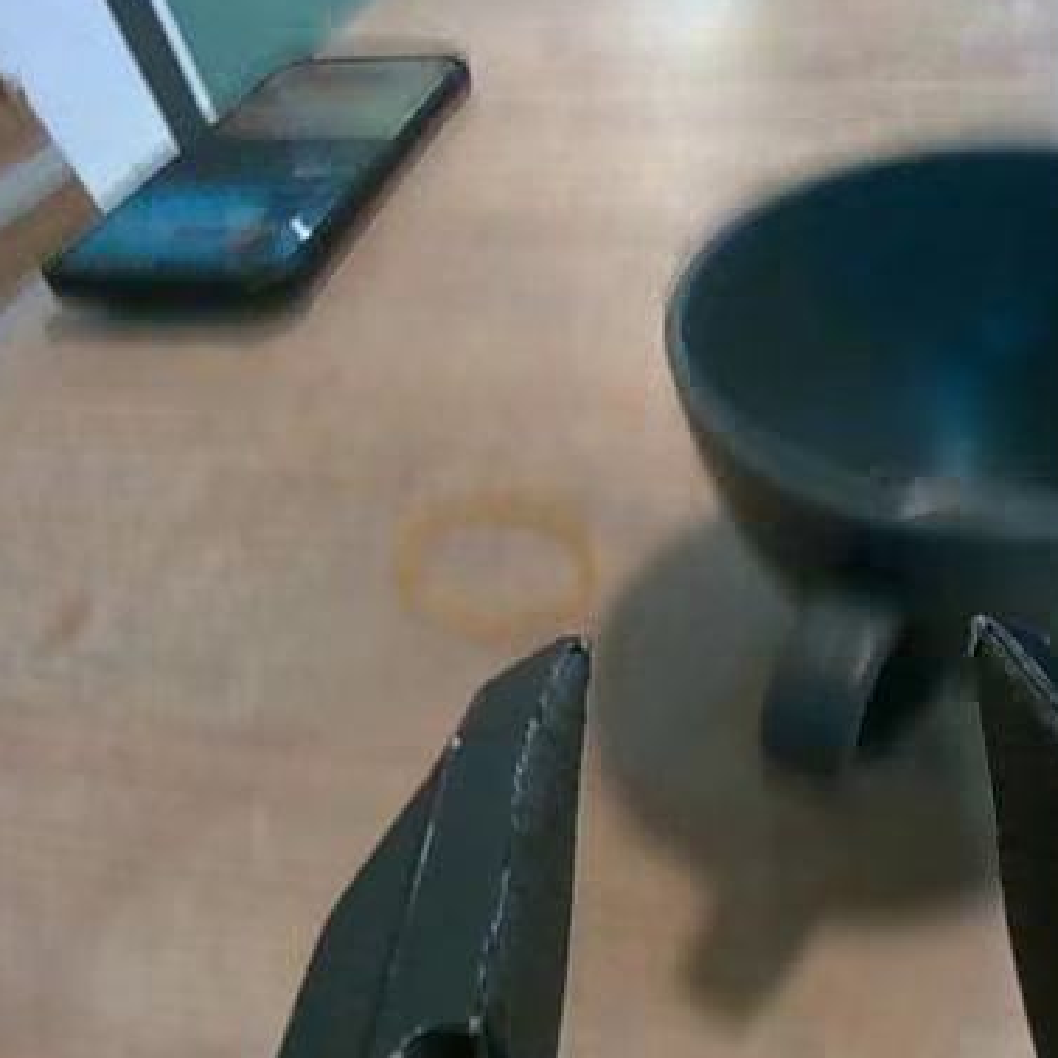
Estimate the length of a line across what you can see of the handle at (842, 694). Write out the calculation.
Real size ≈ 2.4 cm
Endpoints: (808, 774), (883, 602)
Size in pixels = √((883 − 808)² + (774 − 602)²) = 188 px
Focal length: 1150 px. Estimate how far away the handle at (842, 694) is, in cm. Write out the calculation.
Depth = focal length × real size / size in pixels = 1150 × 2.4 / 188 = 14.7 cm
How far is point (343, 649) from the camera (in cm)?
22.2
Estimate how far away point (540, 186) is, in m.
0.353
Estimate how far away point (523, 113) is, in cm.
39.6
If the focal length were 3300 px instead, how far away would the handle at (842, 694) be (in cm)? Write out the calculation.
Depth = focal length × real size / size in pixels = 3300 × 2.4 / 188 = 42.1 cm
